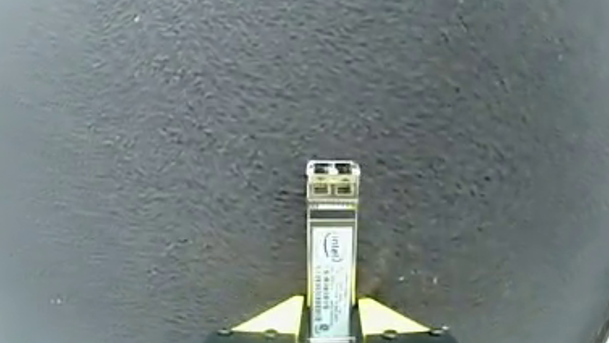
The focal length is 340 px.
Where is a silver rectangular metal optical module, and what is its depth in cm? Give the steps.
Pixel: (333, 182)
Endpoints: (307, 252), (356, 252)
Apparent size = 356 - 307 = 49 px
Physical size ≈ 1.4 cm
Depth = focal length * physical size / apparent size = 340 * 1.4 / 49 = 9.7 cm
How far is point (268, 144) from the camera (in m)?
0.098
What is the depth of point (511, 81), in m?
0.093
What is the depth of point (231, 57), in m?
0.098
